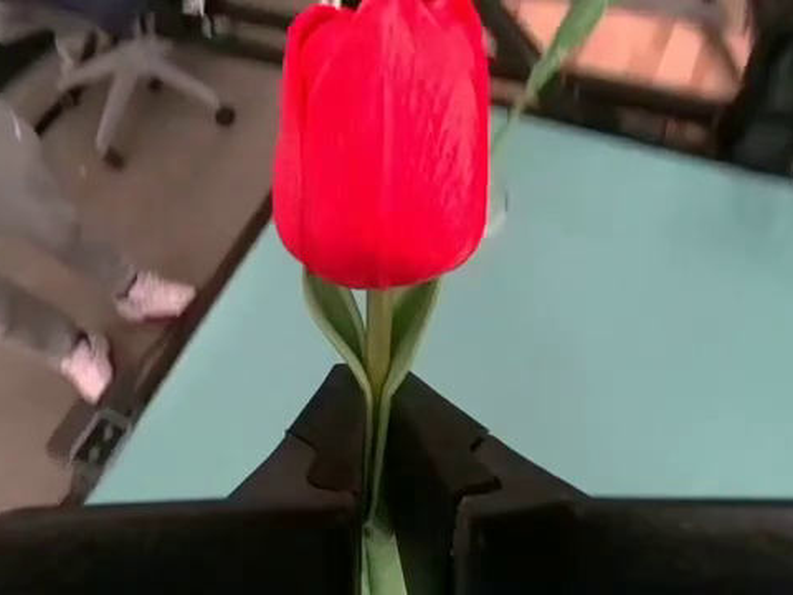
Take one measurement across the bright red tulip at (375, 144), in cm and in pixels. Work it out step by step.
Real span ≈ 3.3 cm
Opposite edges: (278, 144), (486, 144)
Span in pixels = 486 - 278 = 208 px
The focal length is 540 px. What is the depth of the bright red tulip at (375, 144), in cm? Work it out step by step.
Distance from the camera = focal length · real span / span in pixels = 540 · 3.3 / 208 = 8.6 cm
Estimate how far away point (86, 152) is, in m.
1.87
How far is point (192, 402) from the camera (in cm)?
43.8
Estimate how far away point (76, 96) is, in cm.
202.7
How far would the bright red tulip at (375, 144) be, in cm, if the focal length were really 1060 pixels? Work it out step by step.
Distance from the camera = focal length · real span / span in pixels = 1060 · 3.3 / 208 = 16.8 cm
